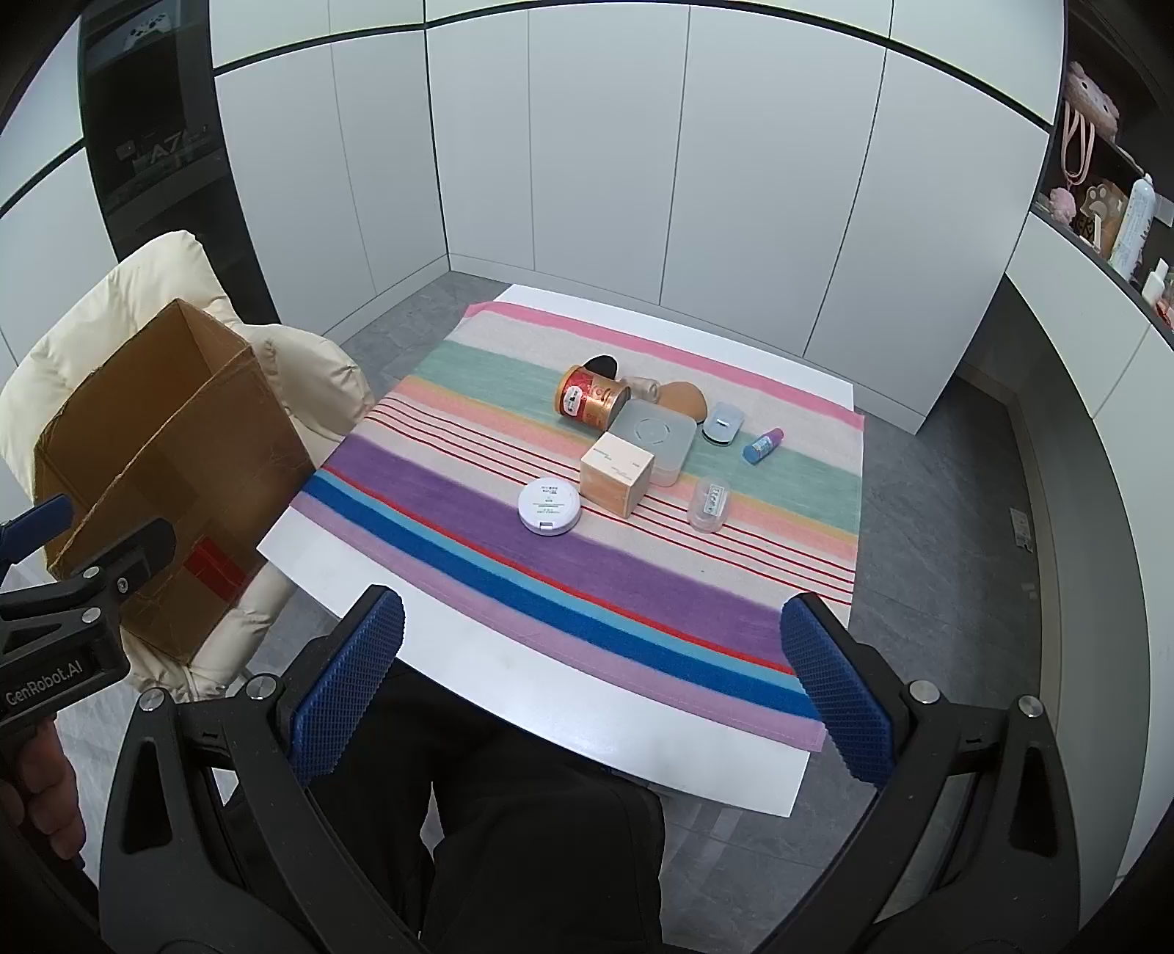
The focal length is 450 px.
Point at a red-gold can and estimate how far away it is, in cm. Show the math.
Pixel: (593, 398)
Edge pixels: (559, 385), (618, 410)
Size in pixels = √((618 − 559)² + (410 − 385)²) = 64 px
Real size ≈ 6.6 cm
Distance = focal length × real size / size in pixels = 450 × 6.6 / 64 = 46.4 cm
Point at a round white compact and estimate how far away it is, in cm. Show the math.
Pixel: (548, 501)
Edge pixels: (517, 505), (580, 505)
Size in pixels = 580 − 517 = 63 px
Real size ≈ 5.6 cm
Distance = focal length × real size / size in pixels = 450 × 5.6 / 63 = 40.0 cm
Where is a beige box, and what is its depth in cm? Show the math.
Pixel: (617, 468)
Edge pixels: (599, 503), (629, 442)
Size in pixels = √((629 − 599)² + (503 − 442)²) = 68 px
Real size ≈ 6.1 cm
Distance = focal length × real size / size in pixels = 450 × 6.1 / 68 = 40.4 cm
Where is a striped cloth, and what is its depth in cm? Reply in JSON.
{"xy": [658, 607], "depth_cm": 35.5}
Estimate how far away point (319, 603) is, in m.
0.347
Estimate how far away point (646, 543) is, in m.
0.394
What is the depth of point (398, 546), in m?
0.383
